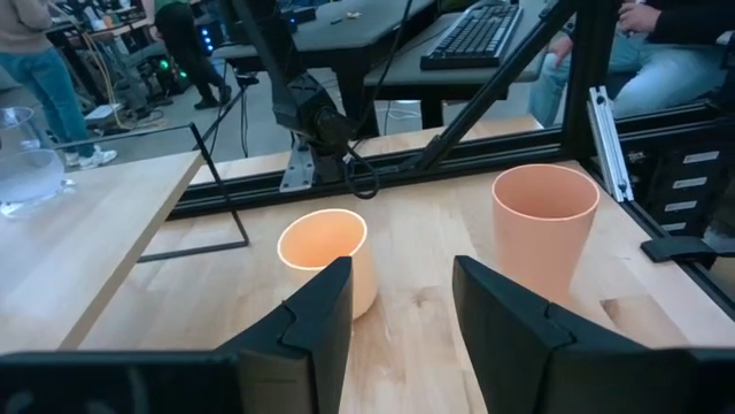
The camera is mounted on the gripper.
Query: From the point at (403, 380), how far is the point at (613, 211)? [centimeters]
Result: Approximately 32.5 cm.
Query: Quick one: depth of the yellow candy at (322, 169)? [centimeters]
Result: Can't see any yellow candy.
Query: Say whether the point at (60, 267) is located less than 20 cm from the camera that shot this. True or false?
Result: False.
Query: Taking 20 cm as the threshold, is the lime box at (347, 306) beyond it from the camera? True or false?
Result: Not in frame.
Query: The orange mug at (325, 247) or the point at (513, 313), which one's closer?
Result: The point at (513, 313).
